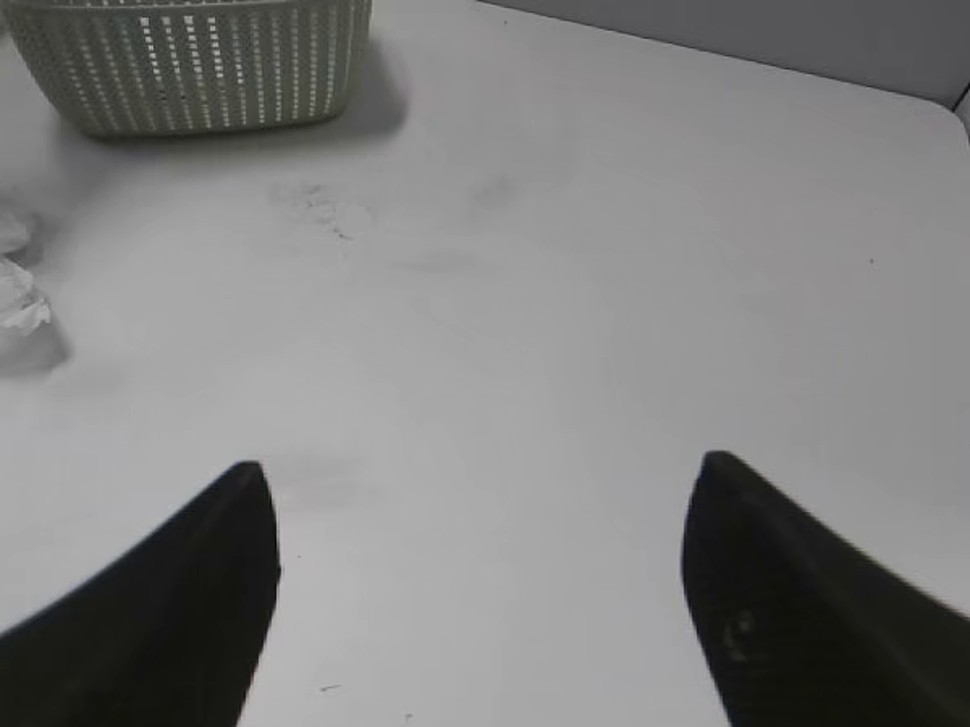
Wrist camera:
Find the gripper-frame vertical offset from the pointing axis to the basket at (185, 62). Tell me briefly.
Roughly 0.040 m up.
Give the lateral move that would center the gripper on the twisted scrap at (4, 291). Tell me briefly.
Should be 0.220 m to the left.
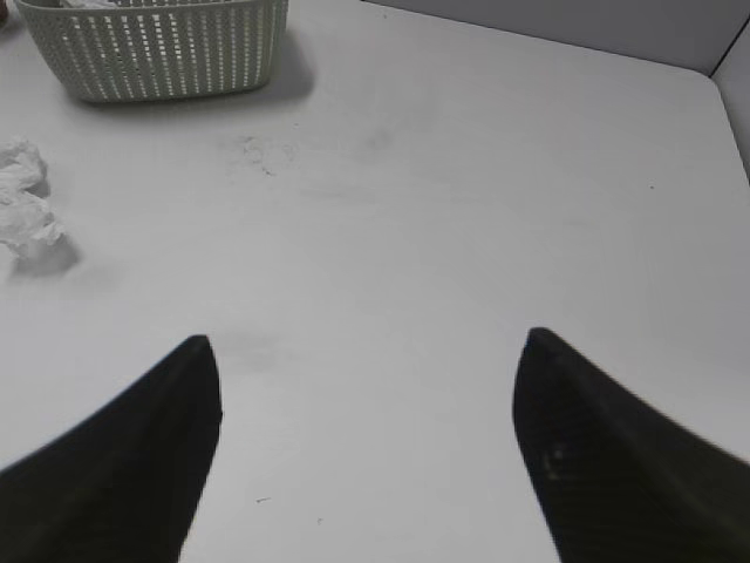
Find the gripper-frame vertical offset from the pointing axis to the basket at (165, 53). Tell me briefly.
Roughly 0.033 m up.
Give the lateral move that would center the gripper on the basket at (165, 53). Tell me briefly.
Should be 0.152 m to the left.
